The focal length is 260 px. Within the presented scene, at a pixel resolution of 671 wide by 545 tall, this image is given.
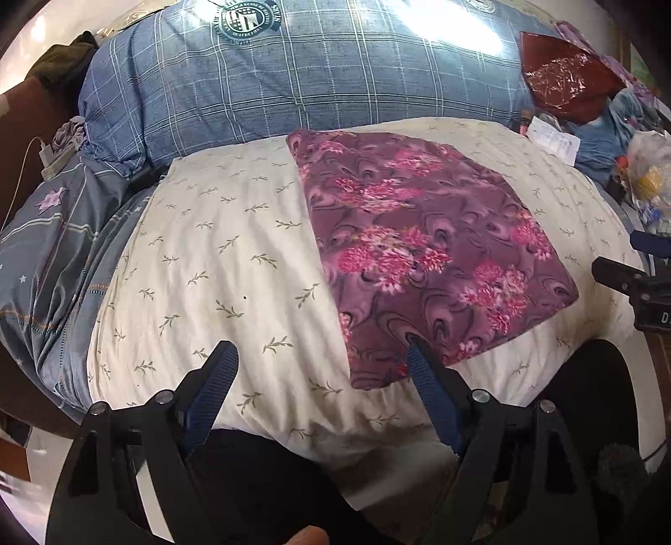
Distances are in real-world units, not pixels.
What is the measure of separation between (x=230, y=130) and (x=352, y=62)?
0.867ft

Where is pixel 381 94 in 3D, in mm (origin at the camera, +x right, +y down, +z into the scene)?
(107, -346, 400)

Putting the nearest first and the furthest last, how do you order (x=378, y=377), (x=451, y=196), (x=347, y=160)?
1. (x=378, y=377)
2. (x=451, y=196)
3. (x=347, y=160)

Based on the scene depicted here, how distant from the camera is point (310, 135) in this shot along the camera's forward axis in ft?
0.956

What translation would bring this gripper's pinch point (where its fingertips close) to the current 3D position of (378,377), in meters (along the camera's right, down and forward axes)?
(0.032, 0.026, 0.012)

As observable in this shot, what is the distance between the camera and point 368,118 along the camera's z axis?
0.440m

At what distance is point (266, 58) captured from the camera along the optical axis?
13.16 inches

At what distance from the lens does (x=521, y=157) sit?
0.308 meters

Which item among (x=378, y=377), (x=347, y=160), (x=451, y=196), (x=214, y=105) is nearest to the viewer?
(x=378, y=377)

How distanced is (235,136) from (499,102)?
585 millimetres

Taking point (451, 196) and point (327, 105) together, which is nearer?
point (451, 196)

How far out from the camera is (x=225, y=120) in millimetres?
398

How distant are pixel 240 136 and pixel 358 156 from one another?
300 millimetres

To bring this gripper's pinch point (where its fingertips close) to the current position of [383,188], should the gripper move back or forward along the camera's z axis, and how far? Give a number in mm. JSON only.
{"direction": "forward", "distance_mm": 81}

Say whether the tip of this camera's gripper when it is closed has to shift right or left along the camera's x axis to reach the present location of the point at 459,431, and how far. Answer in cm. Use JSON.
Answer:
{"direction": "right", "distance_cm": 3.9}

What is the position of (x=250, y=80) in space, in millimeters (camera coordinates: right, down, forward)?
(-133, -349, 354)

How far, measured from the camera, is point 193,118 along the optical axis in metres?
0.374

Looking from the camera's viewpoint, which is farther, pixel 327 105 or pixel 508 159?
pixel 327 105

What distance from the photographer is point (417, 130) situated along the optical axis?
1.321ft

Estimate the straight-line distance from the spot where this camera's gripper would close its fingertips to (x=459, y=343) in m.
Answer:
0.089

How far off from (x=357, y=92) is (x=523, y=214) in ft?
1.261

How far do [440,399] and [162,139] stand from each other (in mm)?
570

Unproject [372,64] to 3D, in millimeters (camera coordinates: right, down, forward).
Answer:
(87, -391, 357)

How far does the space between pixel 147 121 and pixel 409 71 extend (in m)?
0.519

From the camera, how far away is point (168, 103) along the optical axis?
0.342 m

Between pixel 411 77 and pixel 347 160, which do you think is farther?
pixel 411 77

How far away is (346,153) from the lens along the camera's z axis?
259mm
